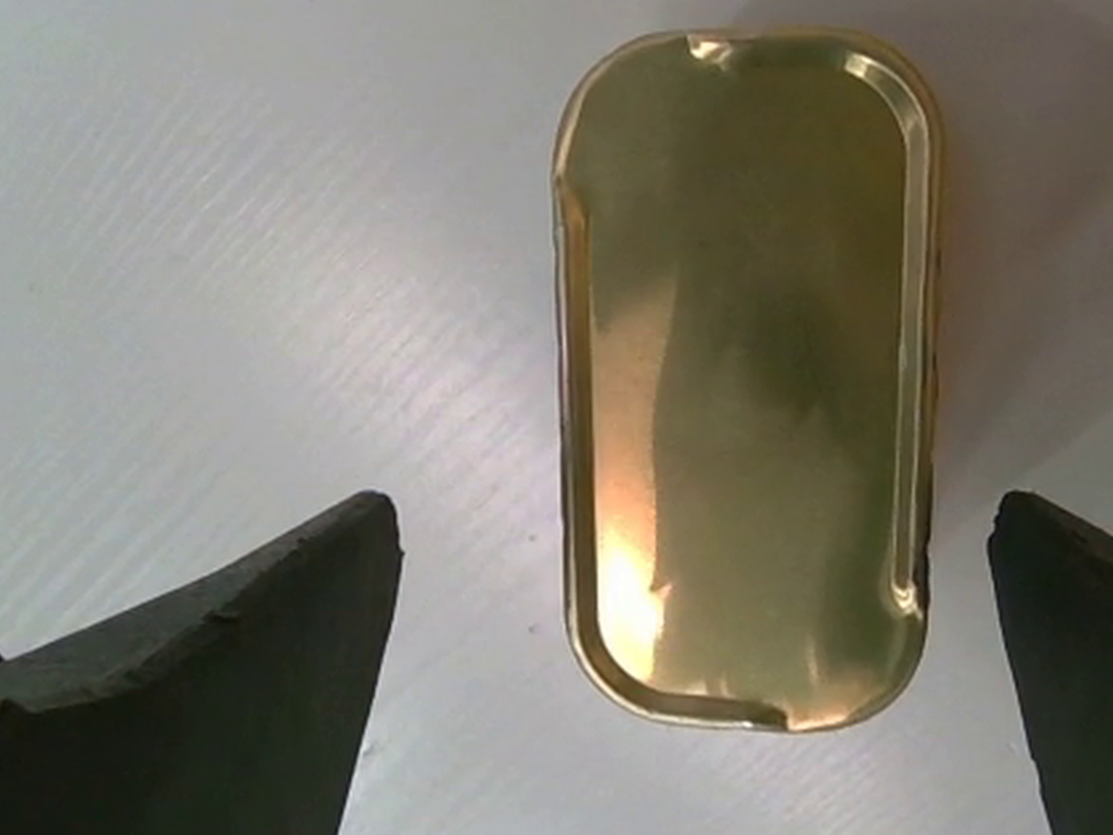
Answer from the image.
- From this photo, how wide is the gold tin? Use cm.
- Roughly 4.9 centimetres
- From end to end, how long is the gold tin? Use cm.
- Roughly 9.2 centimetres
